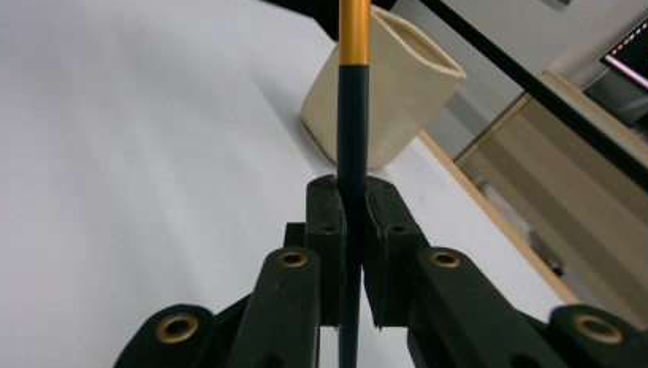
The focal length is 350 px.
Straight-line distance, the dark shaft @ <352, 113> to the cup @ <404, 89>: 170 millimeters.
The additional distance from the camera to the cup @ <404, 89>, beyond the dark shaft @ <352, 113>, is 156 millimeters.
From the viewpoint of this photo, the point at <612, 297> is 1145 millimeters away.
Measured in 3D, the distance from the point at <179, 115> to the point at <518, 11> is 1404 millimeters.
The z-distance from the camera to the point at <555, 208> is 1236 millimeters.
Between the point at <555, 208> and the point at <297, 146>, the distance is 1285 millimeters.
